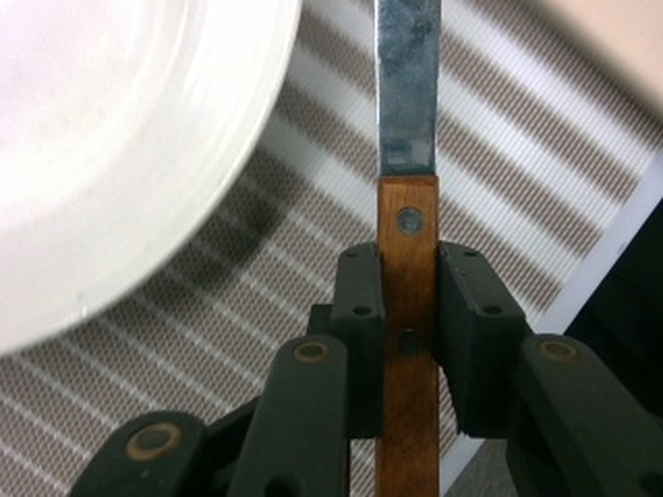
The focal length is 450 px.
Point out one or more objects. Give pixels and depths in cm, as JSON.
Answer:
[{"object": "table knife", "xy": [409, 257], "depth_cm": 8.7}]

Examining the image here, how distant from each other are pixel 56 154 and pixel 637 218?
190 millimetres

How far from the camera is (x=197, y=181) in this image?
120mm

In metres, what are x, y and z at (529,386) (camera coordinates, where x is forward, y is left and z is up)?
(0.062, -0.028, -0.020)

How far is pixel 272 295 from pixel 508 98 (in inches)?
4.08

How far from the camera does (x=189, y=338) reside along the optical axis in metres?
0.15

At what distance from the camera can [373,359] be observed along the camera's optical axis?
0.07 metres

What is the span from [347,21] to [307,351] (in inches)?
4.77

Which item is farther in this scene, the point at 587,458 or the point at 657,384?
the point at 657,384

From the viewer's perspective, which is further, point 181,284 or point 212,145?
point 181,284

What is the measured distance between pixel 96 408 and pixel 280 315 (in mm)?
69

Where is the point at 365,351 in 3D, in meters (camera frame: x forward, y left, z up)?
(0.069, -0.005, -0.016)

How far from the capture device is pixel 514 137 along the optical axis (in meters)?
0.15

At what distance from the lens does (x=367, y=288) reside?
7.7cm

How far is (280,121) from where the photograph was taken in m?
0.15

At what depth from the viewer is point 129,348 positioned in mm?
156

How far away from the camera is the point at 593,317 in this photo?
0.489 feet

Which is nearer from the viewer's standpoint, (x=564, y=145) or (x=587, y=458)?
(x=587, y=458)
